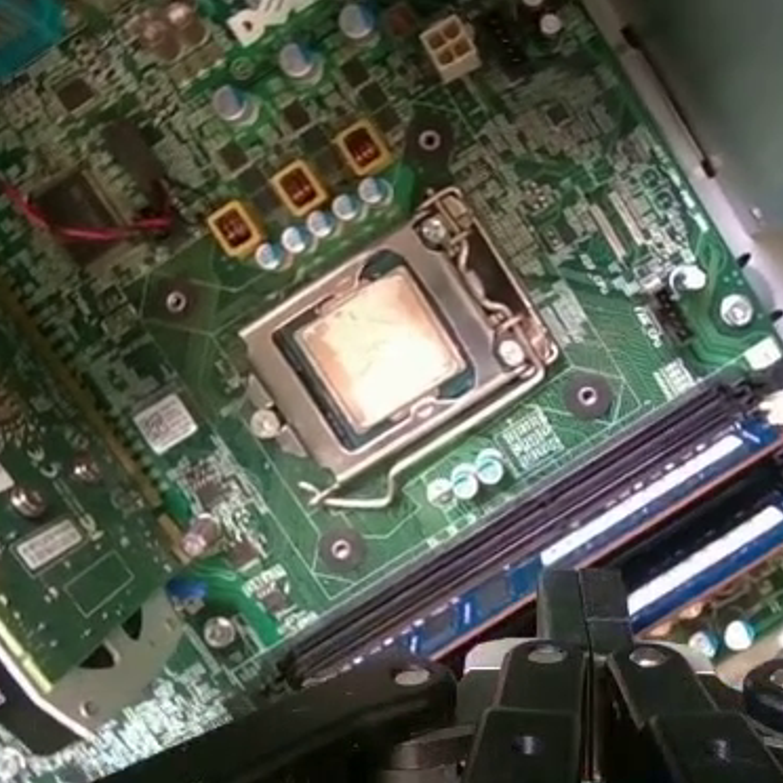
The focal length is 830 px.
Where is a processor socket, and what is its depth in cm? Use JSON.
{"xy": [388, 356], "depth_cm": 20.6}
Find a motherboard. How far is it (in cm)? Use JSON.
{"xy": [327, 314], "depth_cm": 20.4}
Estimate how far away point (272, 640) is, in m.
0.218
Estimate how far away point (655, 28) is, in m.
0.196
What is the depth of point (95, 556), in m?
0.173
